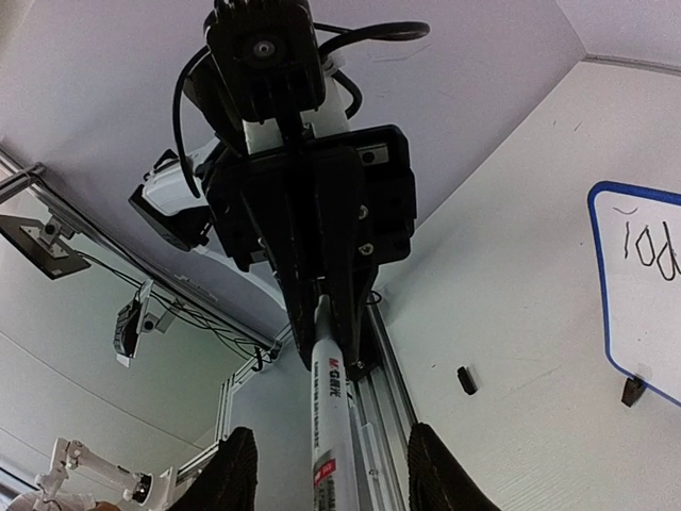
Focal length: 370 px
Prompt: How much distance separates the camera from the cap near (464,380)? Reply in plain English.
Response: Roughly 448 mm.

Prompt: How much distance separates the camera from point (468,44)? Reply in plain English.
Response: Roughly 617 mm.

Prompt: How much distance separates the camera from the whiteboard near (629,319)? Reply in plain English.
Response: Roughly 234 mm.

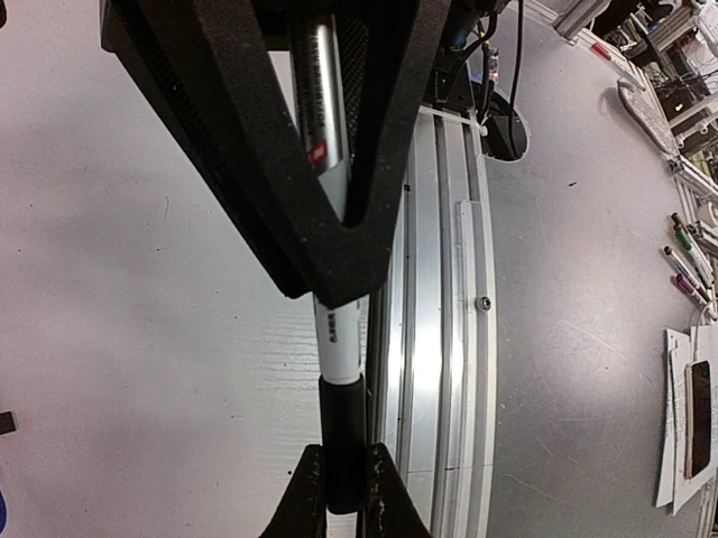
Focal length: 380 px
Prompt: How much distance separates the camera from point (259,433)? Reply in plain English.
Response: Roughly 220 mm.

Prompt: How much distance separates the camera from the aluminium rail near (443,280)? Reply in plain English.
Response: Roughly 277 mm.

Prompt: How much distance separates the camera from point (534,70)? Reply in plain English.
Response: Roughly 411 mm.

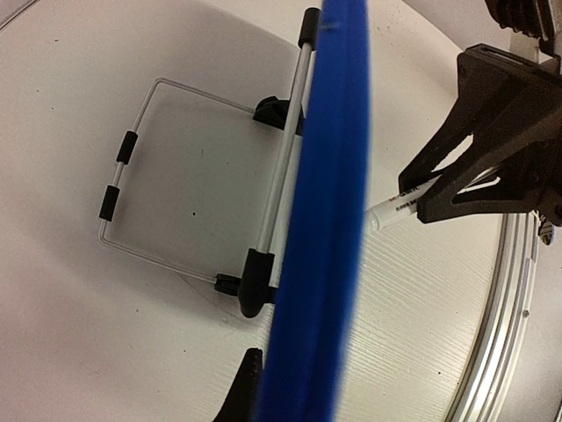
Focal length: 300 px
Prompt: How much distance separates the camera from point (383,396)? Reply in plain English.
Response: Roughly 234 mm.

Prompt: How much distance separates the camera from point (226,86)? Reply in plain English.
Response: Roughly 280 mm.

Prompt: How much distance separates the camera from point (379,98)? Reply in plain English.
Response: Roughly 331 mm.

